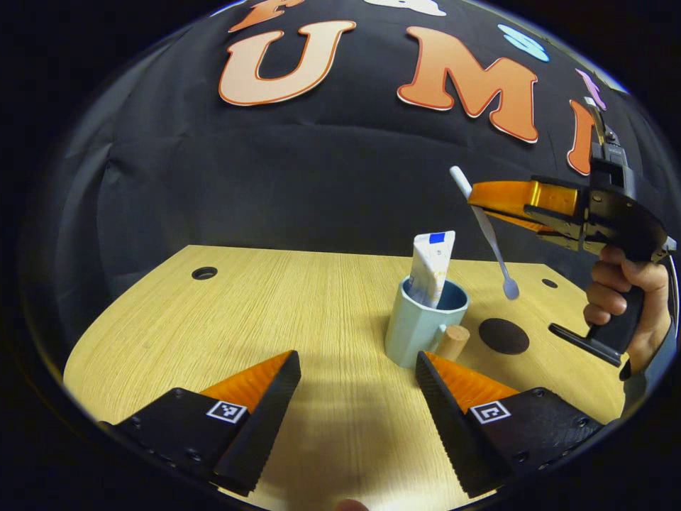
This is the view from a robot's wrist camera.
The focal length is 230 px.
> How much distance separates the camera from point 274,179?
That's 458 mm.
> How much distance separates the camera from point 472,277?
That's 468 mm.
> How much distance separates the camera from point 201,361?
That's 223 mm.
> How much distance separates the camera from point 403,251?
That's 543 mm.
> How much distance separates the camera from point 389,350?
That's 255 mm.
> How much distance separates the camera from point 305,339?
That's 286 mm.
